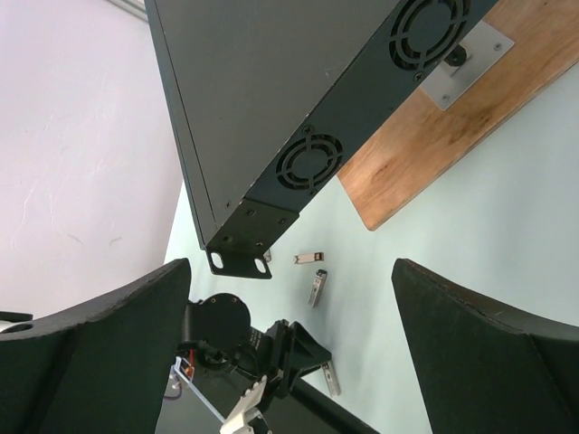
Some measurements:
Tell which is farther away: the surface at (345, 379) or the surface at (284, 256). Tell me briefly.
Probably the surface at (284, 256).
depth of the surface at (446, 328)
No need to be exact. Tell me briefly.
Close to 10 cm.
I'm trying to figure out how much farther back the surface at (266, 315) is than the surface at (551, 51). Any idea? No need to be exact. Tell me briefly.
The surface at (266, 315) is 27 cm farther back.
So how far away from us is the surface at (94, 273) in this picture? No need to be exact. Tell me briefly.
The depth is 92 cm.
